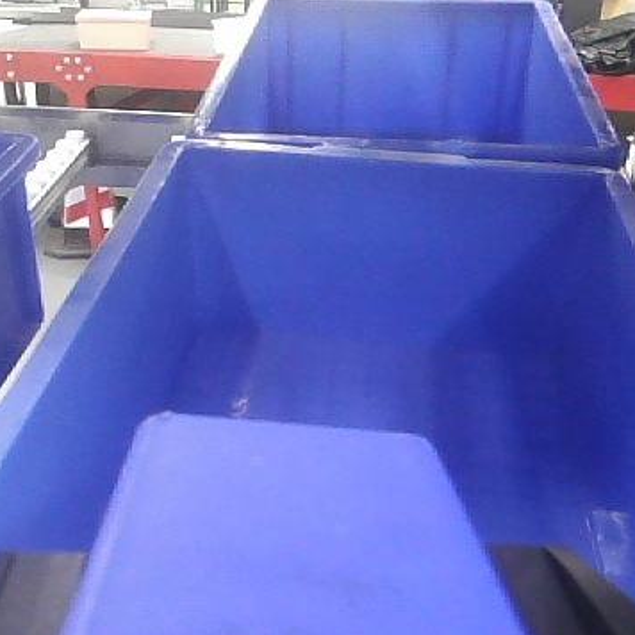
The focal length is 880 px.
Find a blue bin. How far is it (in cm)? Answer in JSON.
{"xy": [475, 77], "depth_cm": 108.3}
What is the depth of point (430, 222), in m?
0.712
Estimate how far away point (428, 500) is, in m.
0.093
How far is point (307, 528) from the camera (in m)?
0.086
